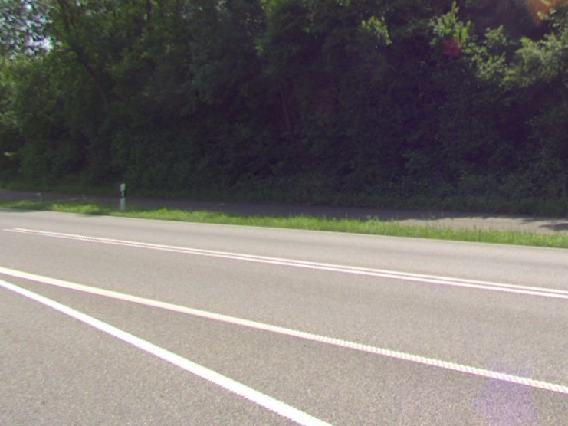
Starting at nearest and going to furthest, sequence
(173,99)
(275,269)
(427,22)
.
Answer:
(275,269) → (427,22) → (173,99)

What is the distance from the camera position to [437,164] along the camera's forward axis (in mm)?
25812

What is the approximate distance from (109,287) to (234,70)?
1089 inches

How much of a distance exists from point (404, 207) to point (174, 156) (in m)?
17.2

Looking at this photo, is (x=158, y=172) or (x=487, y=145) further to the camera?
(x=158, y=172)

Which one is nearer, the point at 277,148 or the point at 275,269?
the point at 275,269

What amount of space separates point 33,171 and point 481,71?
39924 mm

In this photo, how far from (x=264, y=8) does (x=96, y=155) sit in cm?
2361

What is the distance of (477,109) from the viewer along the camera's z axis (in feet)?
79.2

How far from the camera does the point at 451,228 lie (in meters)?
17.8

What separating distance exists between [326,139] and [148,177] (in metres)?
14.5

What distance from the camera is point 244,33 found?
3167 cm

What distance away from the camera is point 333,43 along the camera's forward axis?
26.5 meters

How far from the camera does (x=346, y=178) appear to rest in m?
31.4

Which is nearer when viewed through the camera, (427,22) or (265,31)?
(427,22)

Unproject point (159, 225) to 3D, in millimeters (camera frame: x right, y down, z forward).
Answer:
(-3217, 299, 21479)

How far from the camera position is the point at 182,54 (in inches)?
1465

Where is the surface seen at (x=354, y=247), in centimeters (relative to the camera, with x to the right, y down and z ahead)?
(125, 59, 1359)

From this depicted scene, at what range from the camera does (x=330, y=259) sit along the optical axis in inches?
480

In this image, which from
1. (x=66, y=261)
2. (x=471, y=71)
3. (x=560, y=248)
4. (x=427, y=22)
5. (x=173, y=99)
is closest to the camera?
(x=560, y=248)

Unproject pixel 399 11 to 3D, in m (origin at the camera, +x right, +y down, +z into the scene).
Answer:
(4.01, -6.89, 26.29)

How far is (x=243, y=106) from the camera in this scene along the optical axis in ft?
120

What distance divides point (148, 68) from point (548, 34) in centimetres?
2243
